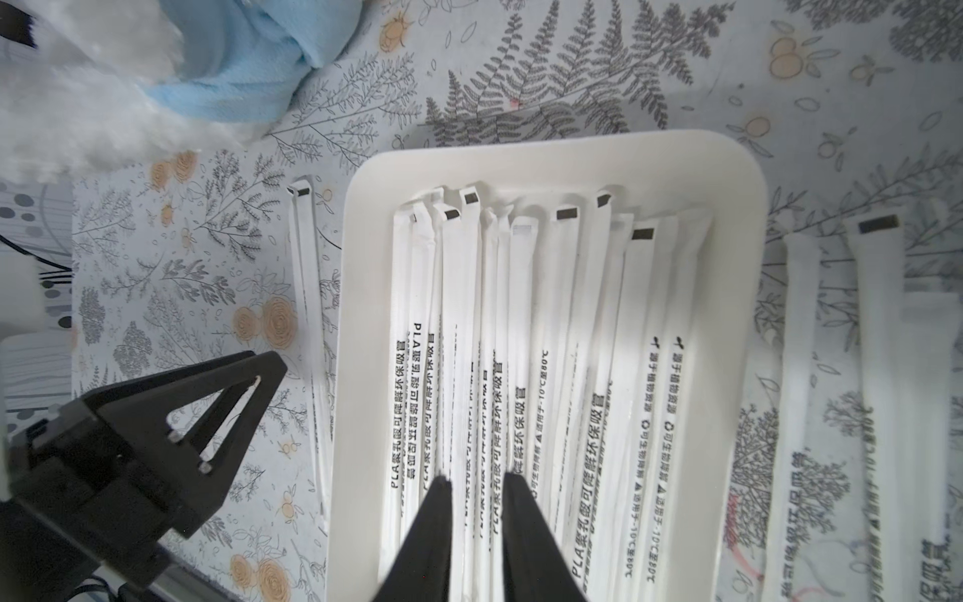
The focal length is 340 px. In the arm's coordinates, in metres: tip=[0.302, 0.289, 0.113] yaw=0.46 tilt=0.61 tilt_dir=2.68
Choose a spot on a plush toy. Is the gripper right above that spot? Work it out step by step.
Plush toy: pixel (152, 78)
Going straight down, the gripper lands at: (545, 407)
Gap right in the image ~ -0.159 m
Gap up in the image ~ 0.143 m
Image right, in the arm's axes = (cos(yaw), sin(yaw)) = (cos(0.46), sin(0.46)) = (0.896, 0.444)
Image up, in the arm's axes = (-sin(yaw), cos(yaw)) = (-0.444, 0.896)
Move = gap right * image right + gap up * image up = -0.159 * (0.896, 0.444) + 0.143 * (-0.444, 0.896) = (-0.206, 0.058) m
New position = tip + move = (0.302, 0.289) + (-0.206, 0.058) = (0.096, 0.347) m
Distance to move = sqrt((-0.206)**2 + 0.058**2) = 0.214 m
Lined up (within 0.02 m)? 0.214 >= 0.02, so no
